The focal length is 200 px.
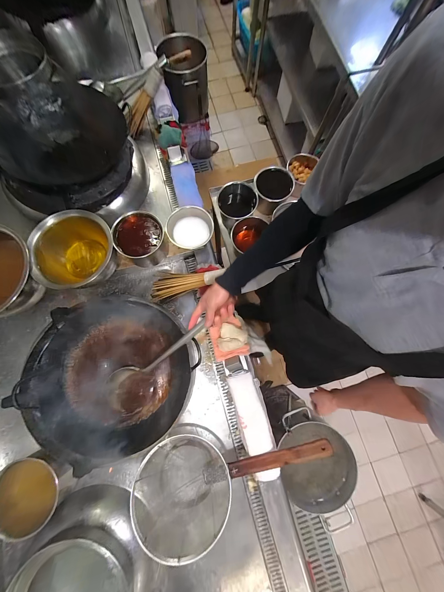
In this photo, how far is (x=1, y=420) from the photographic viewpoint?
0.70 metres

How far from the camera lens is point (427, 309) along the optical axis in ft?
0.70

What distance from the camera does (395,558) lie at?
4.151 ft

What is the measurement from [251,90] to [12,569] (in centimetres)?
299.7

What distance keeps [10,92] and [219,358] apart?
143.0 cm

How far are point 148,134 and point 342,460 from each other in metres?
1.68

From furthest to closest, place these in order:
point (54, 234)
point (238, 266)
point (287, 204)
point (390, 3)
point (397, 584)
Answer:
point (397, 584), point (390, 3), point (287, 204), point (54, 234), point (238, 266)

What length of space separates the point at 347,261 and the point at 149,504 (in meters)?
0.88

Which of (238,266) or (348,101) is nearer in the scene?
(238,266)

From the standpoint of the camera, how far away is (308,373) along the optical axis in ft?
2.53

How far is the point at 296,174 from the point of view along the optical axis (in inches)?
31.83

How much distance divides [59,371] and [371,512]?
6.305 feet

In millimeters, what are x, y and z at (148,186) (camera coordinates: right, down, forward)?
(-341, -508, 946)

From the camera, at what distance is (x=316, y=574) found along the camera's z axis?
118.5cm

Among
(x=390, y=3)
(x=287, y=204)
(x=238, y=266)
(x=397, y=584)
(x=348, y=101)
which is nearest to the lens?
(x=238, y=266)

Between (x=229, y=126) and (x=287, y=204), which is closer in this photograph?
(x=287, y=204)

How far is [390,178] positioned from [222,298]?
36.9cm

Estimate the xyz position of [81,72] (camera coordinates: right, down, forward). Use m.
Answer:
(-0.839, -1.332, 1.215)

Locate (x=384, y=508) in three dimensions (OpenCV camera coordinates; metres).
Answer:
(0.993, 1.301, 1.246)

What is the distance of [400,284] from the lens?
228 mm

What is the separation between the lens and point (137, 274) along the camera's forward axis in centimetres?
83.8

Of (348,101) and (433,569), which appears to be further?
(433,569)

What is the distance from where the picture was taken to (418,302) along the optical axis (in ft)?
0.72
